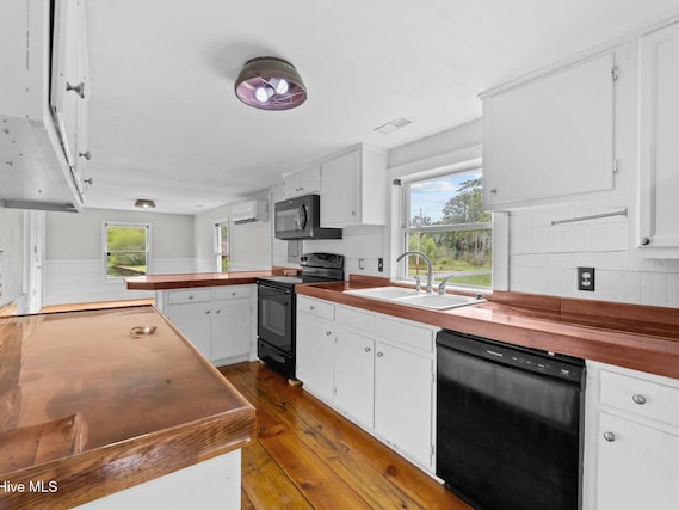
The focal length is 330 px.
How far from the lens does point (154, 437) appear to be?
54 centimetres

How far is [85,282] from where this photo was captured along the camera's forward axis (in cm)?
716

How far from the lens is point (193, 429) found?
22.7 inches

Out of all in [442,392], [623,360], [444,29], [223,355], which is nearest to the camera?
[623,360]

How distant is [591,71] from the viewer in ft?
5.09

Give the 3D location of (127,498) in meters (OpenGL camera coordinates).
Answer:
(-0.34, -0.39, -0.52)

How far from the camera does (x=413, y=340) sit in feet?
6.36

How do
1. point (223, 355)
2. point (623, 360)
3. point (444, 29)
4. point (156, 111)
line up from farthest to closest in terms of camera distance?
point (223, 355)
point (156, 111)
point (444, 29)
point (623, 360)

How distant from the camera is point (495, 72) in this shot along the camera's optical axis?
1.74 m

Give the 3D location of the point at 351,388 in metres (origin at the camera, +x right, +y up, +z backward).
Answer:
(0.08, -0.96, -2.40)

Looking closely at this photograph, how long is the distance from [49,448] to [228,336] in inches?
127

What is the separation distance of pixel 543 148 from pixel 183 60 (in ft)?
6.05

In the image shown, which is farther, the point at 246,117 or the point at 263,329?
the point at 263,329

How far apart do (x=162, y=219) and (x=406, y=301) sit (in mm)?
7692

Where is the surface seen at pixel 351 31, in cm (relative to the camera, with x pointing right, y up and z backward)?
(5, 95, -143)

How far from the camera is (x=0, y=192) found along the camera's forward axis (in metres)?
1.39

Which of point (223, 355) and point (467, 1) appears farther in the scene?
point (223, 355)

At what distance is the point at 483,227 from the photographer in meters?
2.37

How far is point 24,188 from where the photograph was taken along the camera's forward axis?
1251 millimetres

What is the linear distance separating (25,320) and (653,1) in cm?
289

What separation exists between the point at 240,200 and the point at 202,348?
319cm

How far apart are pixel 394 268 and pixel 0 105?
268cm

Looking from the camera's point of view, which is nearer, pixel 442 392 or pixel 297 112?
pixel 442 392
